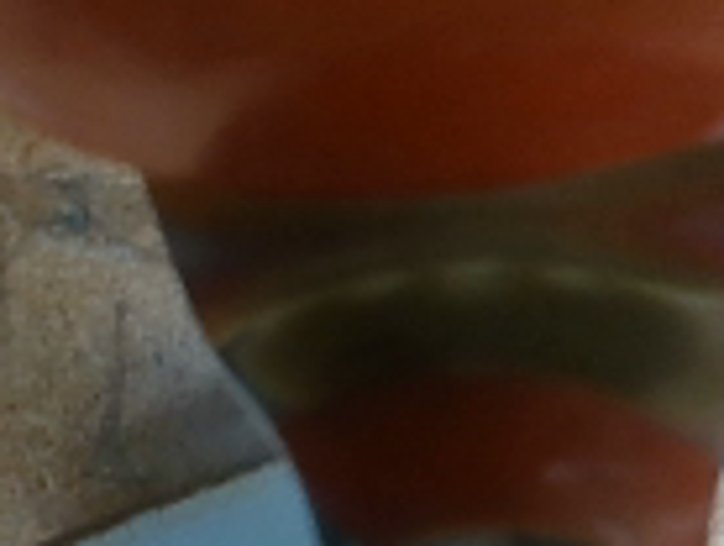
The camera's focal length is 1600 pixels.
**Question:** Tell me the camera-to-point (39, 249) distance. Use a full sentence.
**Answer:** In this image, the depth of point (39, 249) is roughly 9.6in.

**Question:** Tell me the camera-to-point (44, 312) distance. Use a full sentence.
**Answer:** In this image, the depth of point (44, 312) is roughly 9.7in.

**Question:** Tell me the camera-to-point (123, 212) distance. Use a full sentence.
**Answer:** In this image, the depth of point (123, 212) is roughly 9.8in.

